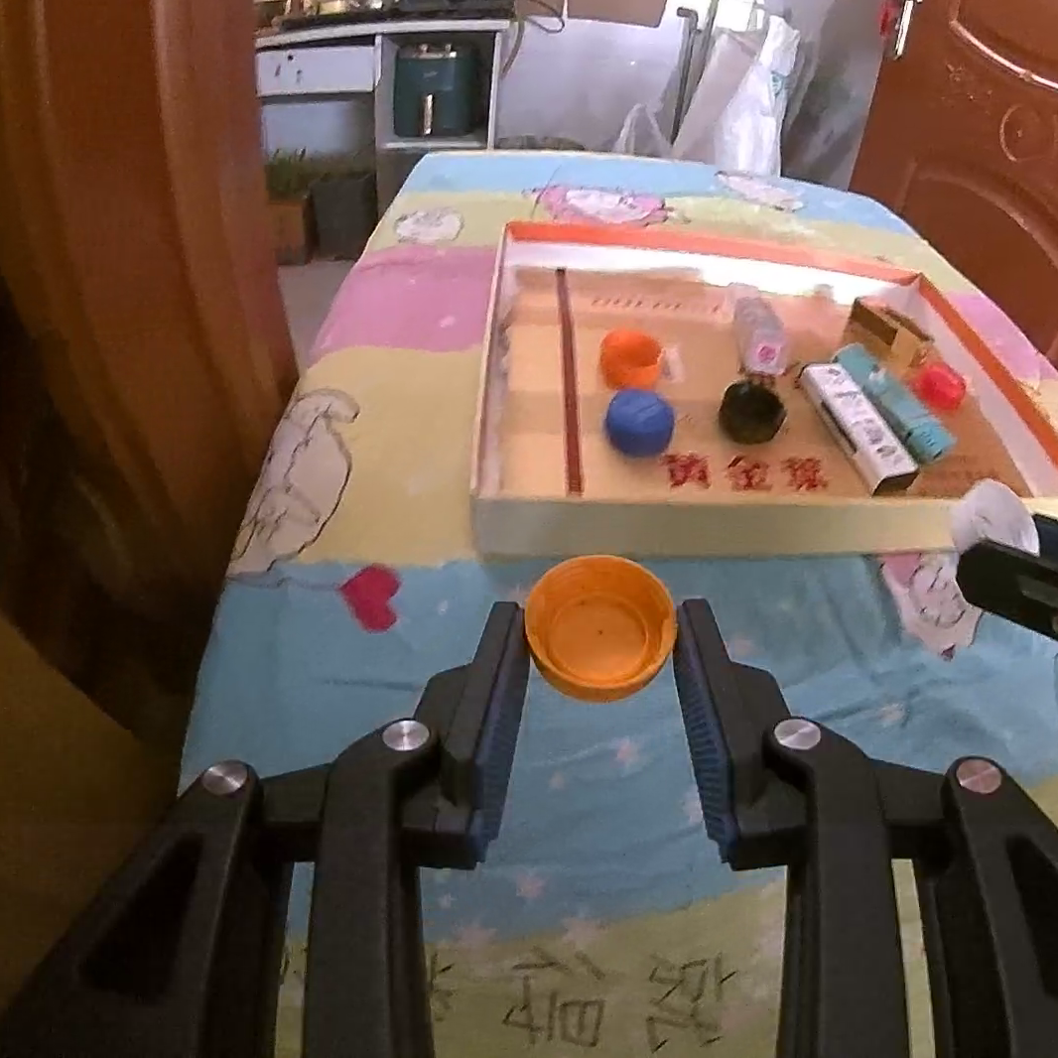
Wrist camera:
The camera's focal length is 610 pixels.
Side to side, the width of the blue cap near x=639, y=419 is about 2.9 cm.
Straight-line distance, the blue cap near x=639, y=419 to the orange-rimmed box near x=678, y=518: 6.1 cm.
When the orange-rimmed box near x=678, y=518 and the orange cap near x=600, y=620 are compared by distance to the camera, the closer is the orange cap.
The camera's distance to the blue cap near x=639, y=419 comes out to 25.2 cm.
